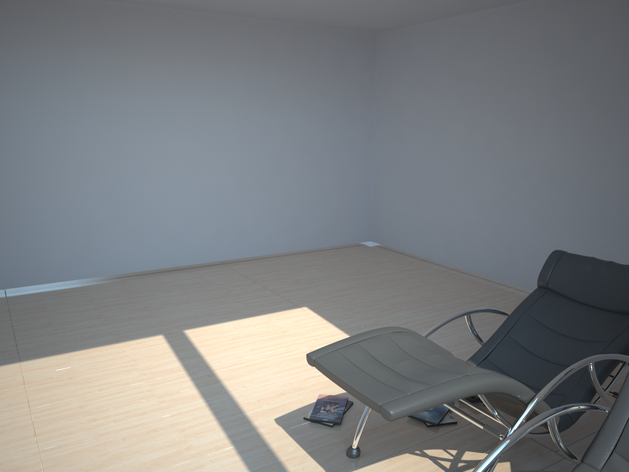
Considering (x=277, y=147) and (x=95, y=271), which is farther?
(x=277, y=147)

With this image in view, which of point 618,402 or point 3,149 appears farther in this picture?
point 3,149

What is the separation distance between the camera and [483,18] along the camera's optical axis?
588 centimetres

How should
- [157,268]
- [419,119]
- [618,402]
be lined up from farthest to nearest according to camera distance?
[419,119] > [157,268] > [618,402]

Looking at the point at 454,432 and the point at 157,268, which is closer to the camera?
the point at 454,432

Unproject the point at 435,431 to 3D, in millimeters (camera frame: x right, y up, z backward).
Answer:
(696, -1128, -3140)

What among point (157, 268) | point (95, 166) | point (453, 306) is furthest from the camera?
point (157, 268)

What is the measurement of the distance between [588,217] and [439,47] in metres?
2.70

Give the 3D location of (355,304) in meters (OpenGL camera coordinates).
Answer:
(0.41, -0.67, -5.33)

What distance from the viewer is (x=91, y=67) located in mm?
5620

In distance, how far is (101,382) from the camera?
369 centimetres

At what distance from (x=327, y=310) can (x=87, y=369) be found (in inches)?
85.2

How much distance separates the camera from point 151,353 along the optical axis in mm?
4156

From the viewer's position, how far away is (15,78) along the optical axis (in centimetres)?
529

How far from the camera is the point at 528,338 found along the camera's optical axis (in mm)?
3156

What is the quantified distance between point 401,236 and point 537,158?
2319 mm

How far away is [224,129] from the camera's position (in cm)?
650

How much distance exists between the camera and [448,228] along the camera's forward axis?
6.63 metres

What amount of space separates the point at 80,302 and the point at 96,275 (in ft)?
2.48

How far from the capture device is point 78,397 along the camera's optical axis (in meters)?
3.49

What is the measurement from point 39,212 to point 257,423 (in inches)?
146

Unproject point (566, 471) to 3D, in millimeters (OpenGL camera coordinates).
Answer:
(1290, -1205, -2794)

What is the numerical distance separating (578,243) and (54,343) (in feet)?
15.5
